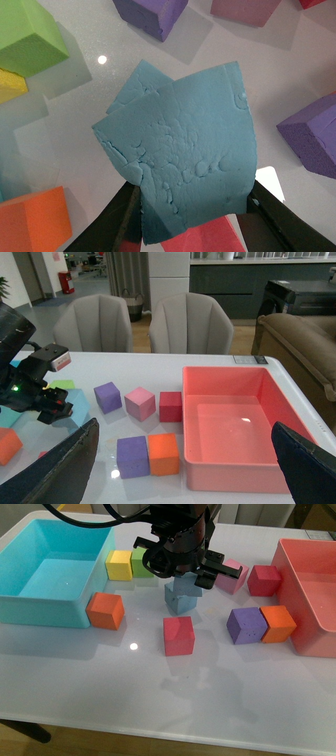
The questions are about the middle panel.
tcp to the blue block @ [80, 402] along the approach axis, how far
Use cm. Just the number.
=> 31.6
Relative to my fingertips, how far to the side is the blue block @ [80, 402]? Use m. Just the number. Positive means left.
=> +0.212
